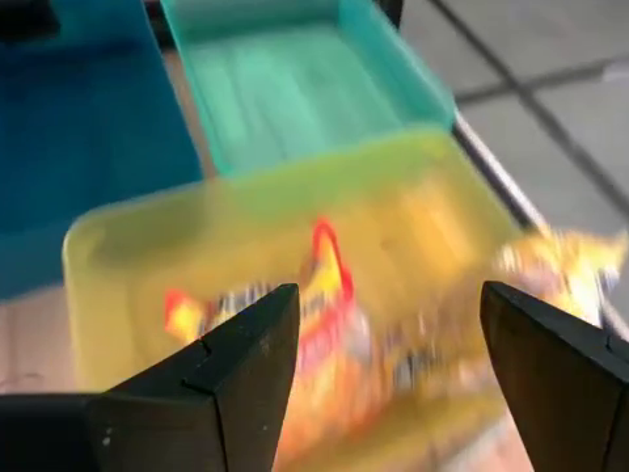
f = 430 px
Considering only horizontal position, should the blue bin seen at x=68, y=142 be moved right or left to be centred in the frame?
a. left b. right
b.
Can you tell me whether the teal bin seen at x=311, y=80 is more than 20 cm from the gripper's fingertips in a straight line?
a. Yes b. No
a.
